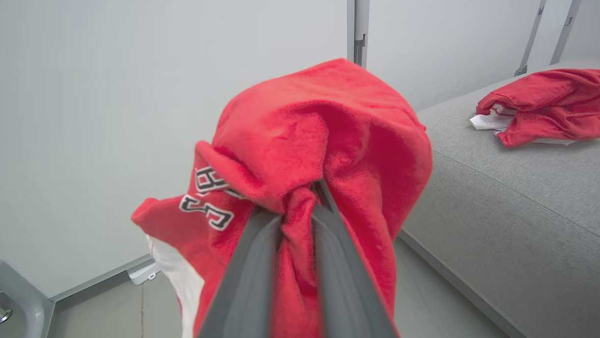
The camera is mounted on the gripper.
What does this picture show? A gripper holds up a bunched red garment with dark, white-edged lettering, while another red and white cloth item lies on a grey surface to the right.
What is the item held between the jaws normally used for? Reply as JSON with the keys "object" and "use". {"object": "red garment", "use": "being worn on the body"}
Distance of the surface at 65,262 from the lens? Measure in centimeters. 61.5
The jersey seen at 332,135 or the surface at 346,21: which one is nearer the camera? jersey seen at 332,135
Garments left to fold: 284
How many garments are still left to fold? 284 garments
whether the surface at 422,301 is farther from the viewer than the surface at 500,55 nope
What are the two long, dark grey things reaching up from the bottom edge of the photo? They are the fingers of a gripper.
